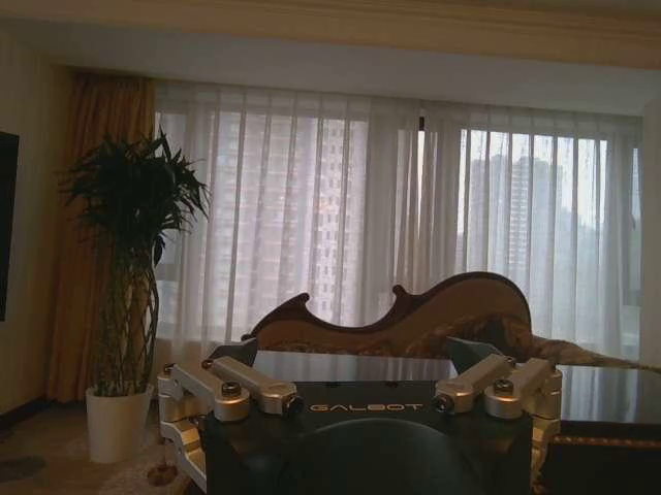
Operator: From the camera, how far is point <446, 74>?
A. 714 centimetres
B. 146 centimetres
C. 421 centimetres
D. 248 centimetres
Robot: D.
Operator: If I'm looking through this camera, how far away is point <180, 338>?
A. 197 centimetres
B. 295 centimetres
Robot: B.
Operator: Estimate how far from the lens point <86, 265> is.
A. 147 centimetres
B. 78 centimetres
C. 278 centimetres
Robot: C.
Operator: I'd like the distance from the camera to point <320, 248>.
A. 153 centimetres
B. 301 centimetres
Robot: B.
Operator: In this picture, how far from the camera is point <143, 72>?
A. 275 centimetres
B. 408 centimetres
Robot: A.
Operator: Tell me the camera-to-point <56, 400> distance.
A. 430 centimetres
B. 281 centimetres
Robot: B.
